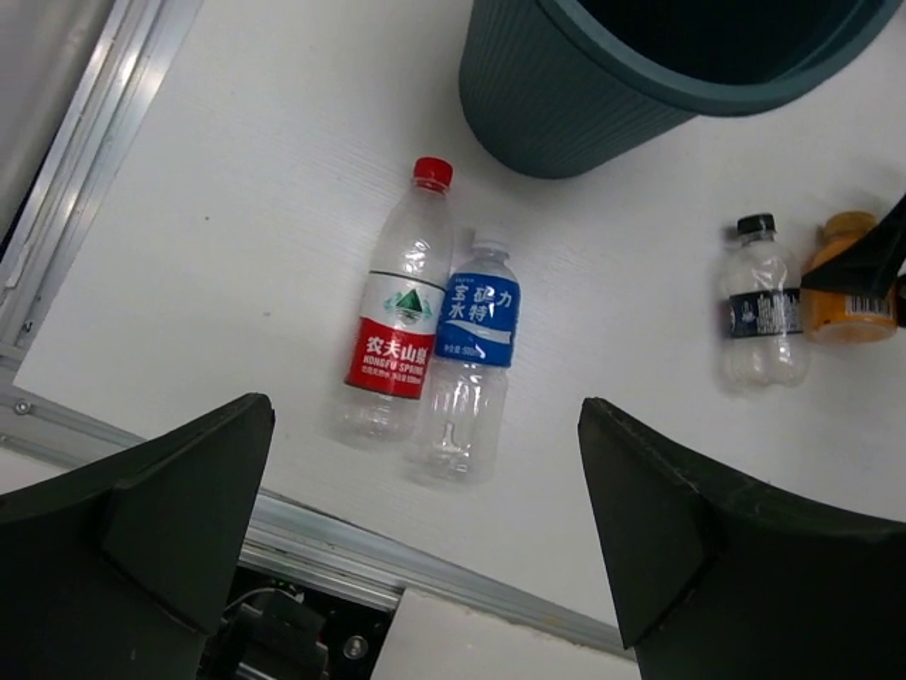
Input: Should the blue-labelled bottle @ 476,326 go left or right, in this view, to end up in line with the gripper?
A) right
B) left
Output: B
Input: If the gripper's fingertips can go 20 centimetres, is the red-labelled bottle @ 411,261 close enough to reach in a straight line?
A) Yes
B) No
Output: B
